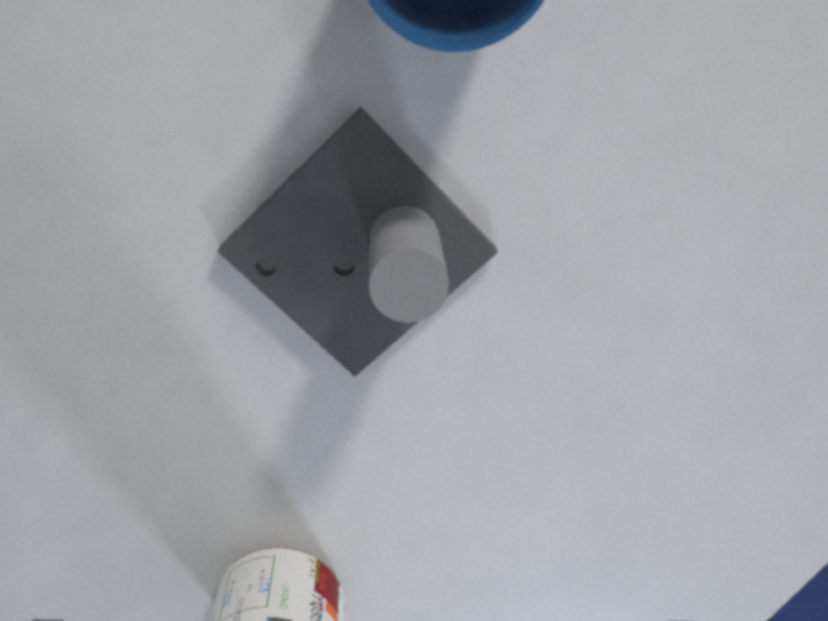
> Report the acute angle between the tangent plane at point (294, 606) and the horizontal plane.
90°
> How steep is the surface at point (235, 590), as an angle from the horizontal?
90°
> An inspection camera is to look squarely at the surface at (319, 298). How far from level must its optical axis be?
90°
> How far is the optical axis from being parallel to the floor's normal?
23°
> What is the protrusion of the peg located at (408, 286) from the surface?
6 cm
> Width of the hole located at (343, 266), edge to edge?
1 cm
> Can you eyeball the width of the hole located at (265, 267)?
1 cm
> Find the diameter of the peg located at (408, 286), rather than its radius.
3 cm
